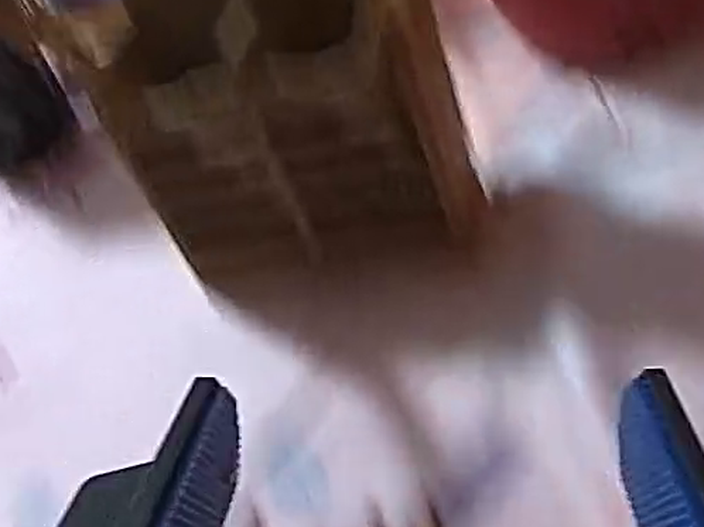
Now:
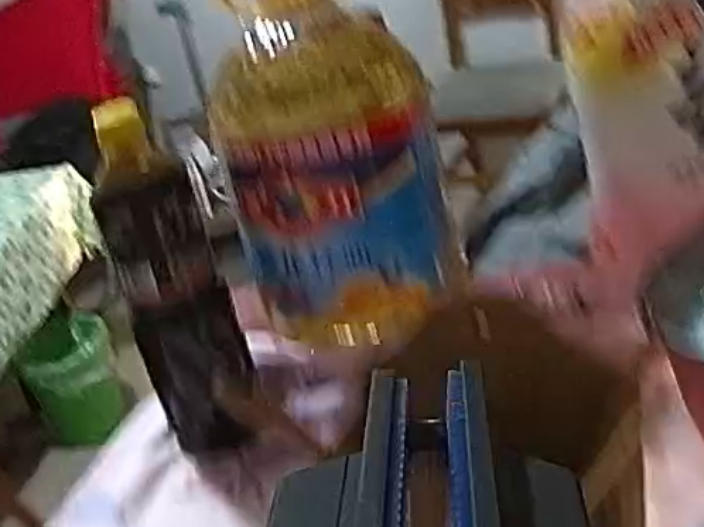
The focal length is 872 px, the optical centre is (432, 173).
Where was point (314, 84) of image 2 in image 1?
out of view
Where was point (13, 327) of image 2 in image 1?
out of view
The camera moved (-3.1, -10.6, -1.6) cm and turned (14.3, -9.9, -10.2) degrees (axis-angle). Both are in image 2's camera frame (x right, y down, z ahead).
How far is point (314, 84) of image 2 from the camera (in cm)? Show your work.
Match in image 1: out of view, so can't triangulate
Estimated depth ≈ 61.0 cm
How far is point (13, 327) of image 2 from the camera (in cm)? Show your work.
Match in image 1: out of view, so can't triangulate
Estimated depth ≈ 174.4 cm
